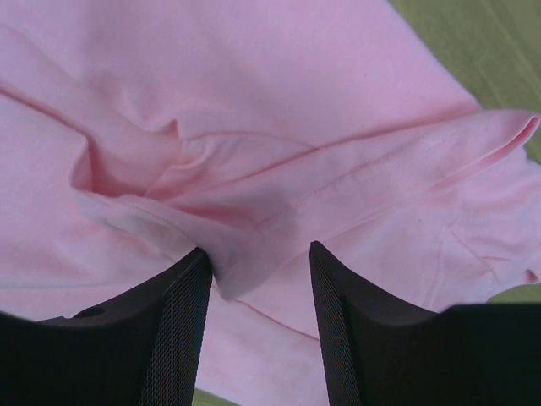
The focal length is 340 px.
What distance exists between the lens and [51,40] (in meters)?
0.120

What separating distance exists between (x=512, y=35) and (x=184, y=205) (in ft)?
0.581

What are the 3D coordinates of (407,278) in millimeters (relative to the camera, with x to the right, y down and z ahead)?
(86, 46, 211)

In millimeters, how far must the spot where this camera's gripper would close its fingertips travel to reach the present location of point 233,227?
19

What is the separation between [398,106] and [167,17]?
111 mm

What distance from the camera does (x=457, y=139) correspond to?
0.158 meters

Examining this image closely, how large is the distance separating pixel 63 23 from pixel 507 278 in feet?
0.885

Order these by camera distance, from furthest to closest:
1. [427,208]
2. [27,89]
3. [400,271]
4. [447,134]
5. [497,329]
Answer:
[400,271] > [427,208] > [447,134] > [27,89] > [497,329]

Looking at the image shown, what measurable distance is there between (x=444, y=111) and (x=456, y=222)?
0.069 metres

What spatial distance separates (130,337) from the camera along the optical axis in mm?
64

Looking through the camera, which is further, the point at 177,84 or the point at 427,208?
the point at 427,208

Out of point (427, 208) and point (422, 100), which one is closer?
point (422, 100)

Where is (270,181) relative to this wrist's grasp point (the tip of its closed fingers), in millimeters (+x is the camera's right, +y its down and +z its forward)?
(5, -30, 8)

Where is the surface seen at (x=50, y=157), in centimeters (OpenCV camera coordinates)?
(-9.1, -2.0, 13.6)

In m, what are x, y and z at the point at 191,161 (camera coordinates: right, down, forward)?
(-0.037, -0.020, 0.154)

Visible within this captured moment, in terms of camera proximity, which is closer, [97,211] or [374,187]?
[97,211]

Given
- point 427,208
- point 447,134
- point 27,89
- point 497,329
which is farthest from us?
point 427,208

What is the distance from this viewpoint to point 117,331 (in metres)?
0.059

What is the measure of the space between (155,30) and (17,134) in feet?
0.223

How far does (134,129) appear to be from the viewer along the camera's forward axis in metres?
0.142

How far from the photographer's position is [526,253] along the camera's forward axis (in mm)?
211

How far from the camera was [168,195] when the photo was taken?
0.515ft

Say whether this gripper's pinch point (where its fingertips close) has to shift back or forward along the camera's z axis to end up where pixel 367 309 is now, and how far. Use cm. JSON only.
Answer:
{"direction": "back", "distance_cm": 7.5}

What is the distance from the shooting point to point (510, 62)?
0.165 metres

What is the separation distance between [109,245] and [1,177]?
0.165 ft

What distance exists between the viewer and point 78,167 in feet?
0.460

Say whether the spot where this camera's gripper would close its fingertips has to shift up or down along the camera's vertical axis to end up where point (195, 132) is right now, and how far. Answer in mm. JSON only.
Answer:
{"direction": "up", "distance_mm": 52}
